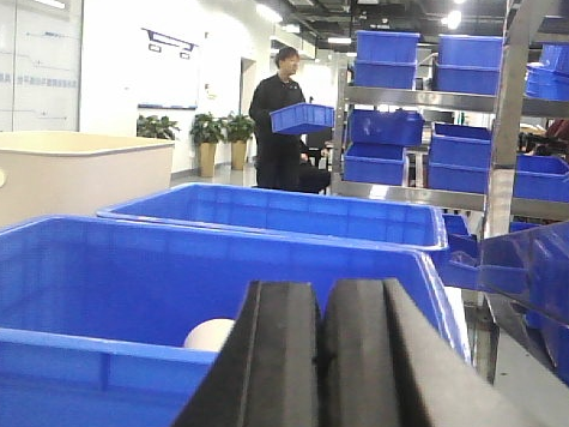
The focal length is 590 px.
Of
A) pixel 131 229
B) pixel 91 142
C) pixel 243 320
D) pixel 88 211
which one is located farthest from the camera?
pixel 91 142

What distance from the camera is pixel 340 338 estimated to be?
9.5 centimetres

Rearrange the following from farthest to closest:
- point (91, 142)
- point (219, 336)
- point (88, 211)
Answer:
point (91, 142)
point (88, 211)
point (219, 336)

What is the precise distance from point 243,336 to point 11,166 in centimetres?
73.2

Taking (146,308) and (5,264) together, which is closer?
(5,264)

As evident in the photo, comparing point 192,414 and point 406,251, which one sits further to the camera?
point 406,251

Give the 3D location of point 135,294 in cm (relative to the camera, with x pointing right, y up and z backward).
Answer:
(-16.3, -8.9, -67.8)

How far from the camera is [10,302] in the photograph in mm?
608

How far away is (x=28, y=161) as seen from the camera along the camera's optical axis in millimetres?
743

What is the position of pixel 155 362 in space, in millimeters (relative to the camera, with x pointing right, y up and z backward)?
(-75, -87, -363)

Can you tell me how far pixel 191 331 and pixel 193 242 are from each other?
0.326ft

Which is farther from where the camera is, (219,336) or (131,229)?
(131,229)

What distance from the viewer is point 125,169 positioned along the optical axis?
2.861 ft

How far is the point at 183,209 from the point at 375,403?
36.01 inches

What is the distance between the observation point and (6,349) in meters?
0.374

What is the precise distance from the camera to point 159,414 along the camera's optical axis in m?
0.368

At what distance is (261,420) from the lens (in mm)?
79

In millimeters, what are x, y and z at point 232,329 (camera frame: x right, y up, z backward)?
(-9, -20, -104)

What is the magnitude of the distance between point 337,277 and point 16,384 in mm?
351

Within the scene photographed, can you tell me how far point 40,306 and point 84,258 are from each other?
65mm

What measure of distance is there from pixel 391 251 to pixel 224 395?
0.567 metres

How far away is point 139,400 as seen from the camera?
36.9 cm

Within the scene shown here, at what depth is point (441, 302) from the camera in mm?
485
